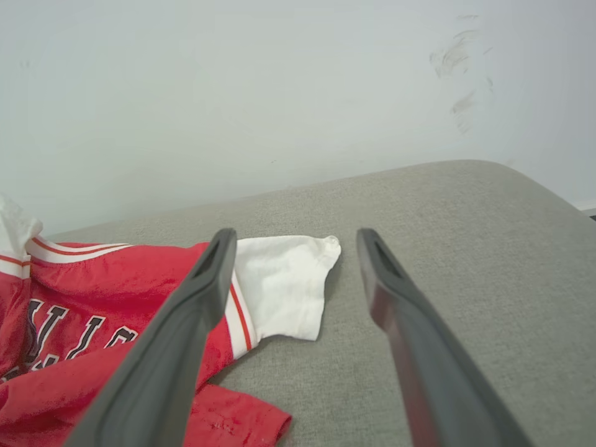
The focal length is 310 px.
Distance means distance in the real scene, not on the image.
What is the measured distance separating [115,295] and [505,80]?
69.6 cm

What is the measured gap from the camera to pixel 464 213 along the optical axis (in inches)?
13.02

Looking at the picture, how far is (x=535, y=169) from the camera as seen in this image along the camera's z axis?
0.649 m

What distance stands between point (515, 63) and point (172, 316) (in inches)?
27.53

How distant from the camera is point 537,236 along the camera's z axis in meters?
0.289

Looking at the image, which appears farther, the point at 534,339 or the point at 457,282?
the point at 457,282

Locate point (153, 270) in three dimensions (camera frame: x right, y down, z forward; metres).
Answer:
(-0.124, 0.041, 0.257)

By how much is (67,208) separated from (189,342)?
2.512 ft

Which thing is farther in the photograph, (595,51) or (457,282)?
(595,51)

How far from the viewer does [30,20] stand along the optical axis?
463 mm

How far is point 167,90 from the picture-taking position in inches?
20.97

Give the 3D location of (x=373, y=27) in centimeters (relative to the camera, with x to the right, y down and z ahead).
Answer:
(12.5, -32.8, 49.5)

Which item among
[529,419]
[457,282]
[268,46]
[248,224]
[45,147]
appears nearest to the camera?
[529,419]

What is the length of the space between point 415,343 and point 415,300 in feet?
0.041

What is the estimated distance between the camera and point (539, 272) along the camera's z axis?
0.253m

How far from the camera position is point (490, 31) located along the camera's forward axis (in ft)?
1.656

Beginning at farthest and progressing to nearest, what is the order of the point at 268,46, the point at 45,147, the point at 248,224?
the point at 45,147
the point at 268,46
the point at 248,224

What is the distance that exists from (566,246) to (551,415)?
172 millimetres

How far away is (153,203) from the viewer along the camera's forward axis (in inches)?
25.76

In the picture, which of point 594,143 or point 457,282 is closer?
point 457,282

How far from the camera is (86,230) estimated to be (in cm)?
47.9

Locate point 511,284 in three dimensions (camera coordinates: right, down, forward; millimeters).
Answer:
(174, 49, 247)

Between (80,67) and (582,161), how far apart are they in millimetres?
1022
